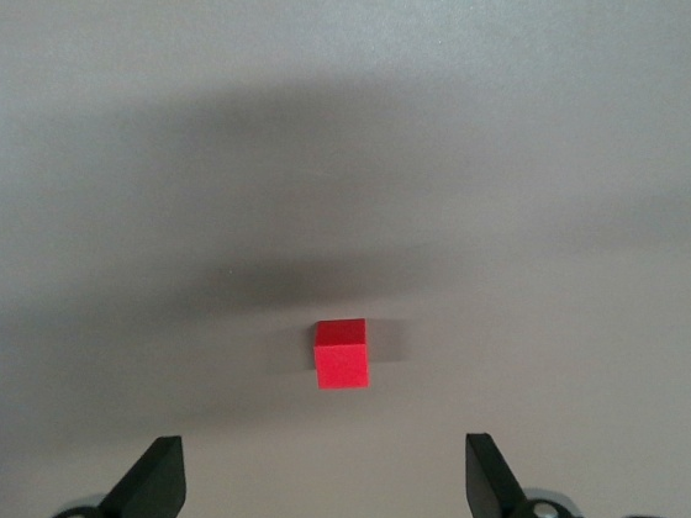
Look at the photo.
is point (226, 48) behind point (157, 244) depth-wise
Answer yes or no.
No.
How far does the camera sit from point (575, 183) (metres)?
0.306m.
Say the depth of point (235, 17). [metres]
0.273m.
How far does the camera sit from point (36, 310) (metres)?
0.347m.
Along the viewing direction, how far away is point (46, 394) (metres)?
0.375m.
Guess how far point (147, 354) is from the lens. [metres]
0.361m.
